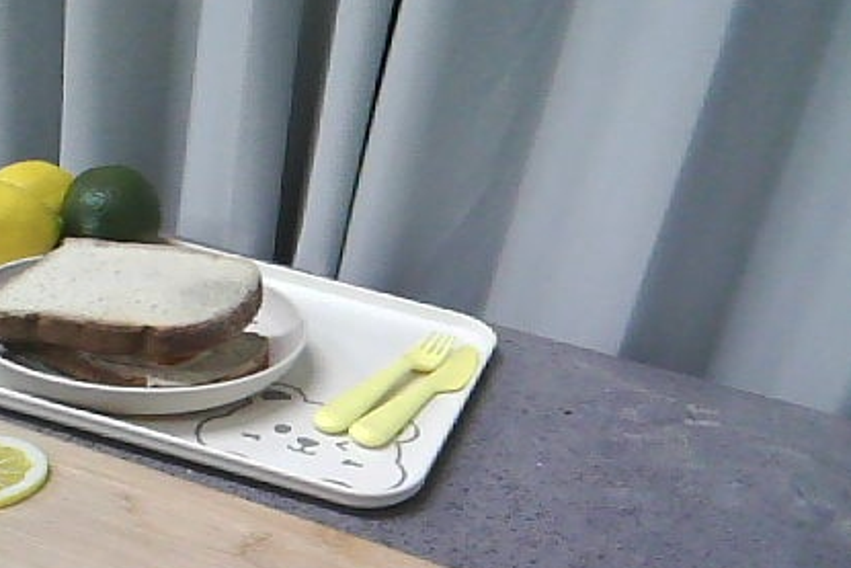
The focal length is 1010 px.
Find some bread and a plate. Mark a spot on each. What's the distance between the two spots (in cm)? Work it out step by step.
Bread: at (158, 304), depth ≈ 54.2 cm
Plate: at (277, 320), depth ≈ 65.3 cm
Difference in the image plane ≈ 4.9 cm
Depth difference = 65.3 - 54.2 = 11.1 cm
Total distance = sqrt(difference in the image plane^2 + depth difference^2) = sqrt(4.9^2 + 11.1^2) = 12.1 cm
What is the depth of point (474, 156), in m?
0.753
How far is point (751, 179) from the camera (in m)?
0.706
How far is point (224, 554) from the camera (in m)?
0.420
